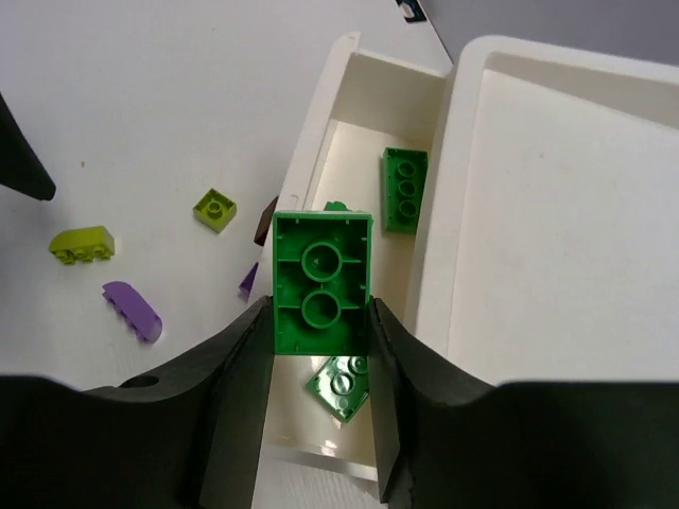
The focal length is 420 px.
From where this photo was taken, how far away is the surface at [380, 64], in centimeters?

26.7 centimeters

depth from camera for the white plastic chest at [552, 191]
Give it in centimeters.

23.2 centimeters

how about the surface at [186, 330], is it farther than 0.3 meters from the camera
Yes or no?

yes

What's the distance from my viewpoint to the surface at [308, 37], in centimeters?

55.9 centimeters

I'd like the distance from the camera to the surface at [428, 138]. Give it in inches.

12.2 inches

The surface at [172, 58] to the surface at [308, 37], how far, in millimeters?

179 millimeters

